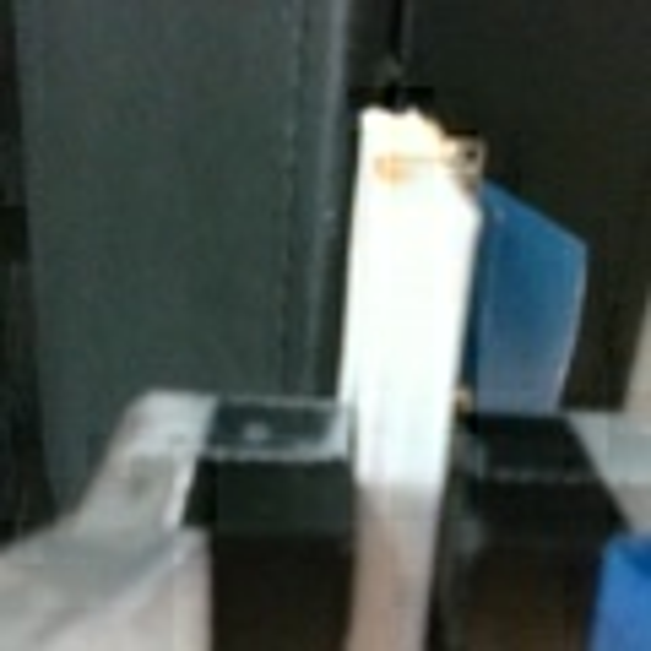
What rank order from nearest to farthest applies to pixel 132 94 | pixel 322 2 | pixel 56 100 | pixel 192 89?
pixel 322 2 → pixel 192 89 → pixel 132 94 → pixel 56 100

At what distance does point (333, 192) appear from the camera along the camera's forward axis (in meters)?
0.074

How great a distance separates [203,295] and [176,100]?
0.078 ft

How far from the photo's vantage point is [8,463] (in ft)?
1.452

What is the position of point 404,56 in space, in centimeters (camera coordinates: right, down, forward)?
(0.5, -2.6, 7.2)

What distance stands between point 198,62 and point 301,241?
1.13 inches

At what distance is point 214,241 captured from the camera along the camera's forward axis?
0.096 meters

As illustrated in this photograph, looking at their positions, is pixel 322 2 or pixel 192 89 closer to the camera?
pixel 322 2

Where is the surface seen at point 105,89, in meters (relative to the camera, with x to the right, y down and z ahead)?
(-0.038, -0.041, 0.130)

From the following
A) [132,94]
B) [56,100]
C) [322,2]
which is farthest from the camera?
[56,100]

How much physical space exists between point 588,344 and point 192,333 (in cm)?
5.0

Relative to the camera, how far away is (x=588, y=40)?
0.082 m

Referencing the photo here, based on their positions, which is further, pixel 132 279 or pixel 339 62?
pixel 132 279

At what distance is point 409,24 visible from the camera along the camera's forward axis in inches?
2.82

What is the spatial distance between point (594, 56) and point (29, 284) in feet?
1.181

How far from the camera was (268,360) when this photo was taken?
89mm

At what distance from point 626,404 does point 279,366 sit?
0.045 m

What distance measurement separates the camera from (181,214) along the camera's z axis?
0.104 metres

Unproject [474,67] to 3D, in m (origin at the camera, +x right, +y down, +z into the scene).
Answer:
(0.011, -0.026, 0.077)

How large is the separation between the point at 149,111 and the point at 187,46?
1.8cm

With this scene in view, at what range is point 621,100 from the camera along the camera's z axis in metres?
0.086

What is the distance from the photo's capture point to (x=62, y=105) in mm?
162

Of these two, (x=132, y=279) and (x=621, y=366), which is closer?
(x=621, y=366)
